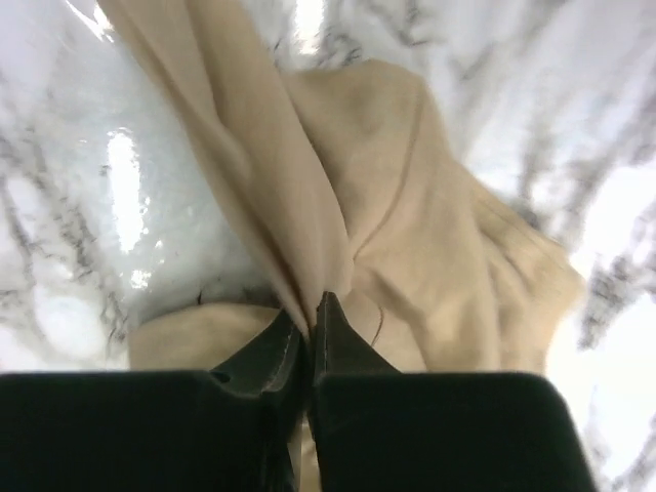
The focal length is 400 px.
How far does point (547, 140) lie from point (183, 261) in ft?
0.56

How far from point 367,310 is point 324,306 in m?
0.07

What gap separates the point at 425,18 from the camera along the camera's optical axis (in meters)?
0.15

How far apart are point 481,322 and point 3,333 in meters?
0.22

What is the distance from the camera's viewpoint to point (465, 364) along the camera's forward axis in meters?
0.21

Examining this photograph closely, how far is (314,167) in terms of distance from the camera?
6.07 inches

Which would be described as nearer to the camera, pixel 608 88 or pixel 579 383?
pixel 608 88

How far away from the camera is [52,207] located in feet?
0.50

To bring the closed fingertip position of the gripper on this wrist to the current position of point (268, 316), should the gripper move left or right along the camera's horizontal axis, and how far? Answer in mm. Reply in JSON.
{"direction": "left", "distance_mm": 22}

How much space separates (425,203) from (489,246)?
0.144ft

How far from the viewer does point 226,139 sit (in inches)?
5.67

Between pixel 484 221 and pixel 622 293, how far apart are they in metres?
0.11

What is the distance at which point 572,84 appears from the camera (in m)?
0.17

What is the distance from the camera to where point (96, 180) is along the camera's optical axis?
0.15 metres

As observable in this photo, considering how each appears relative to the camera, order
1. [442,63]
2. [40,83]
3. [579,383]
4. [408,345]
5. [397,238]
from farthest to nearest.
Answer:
1. [579,383]
2. [408,345]
3. [397,238]
4. [442,63]
5. [40,83]

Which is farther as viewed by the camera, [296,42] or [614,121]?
[614,121]

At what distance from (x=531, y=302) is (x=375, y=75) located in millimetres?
144

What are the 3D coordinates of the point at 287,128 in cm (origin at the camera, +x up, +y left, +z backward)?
(4.3, 1.6, -14.6)

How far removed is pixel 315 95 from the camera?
6.01 inches

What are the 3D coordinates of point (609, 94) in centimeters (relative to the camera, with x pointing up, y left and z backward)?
(6.8, -12.3, -17.6)

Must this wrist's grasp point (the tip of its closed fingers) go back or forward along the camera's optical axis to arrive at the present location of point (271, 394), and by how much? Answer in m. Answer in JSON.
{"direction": "back", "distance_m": 0.087}

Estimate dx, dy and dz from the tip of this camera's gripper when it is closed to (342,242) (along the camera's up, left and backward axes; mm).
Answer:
(22, -11, -18)

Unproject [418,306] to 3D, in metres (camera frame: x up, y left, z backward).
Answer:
(-0.028, -0.042, -0.194)

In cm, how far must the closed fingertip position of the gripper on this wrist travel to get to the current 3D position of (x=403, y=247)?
5.6

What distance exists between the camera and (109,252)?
16.5 cm

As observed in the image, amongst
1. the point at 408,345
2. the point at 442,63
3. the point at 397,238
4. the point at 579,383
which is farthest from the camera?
the point at 579,383
